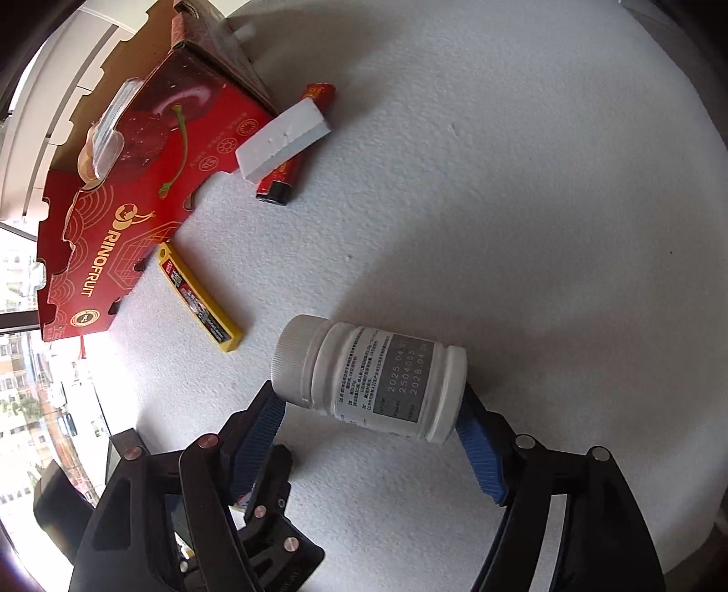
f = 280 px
the white pill bottle at (369, 378) - width: 3.5 cm
estimated depth of the white pill bottle at (369, 378): 9.0 cm
the red lighter at (286, 174) camera depth: 12.5 cm
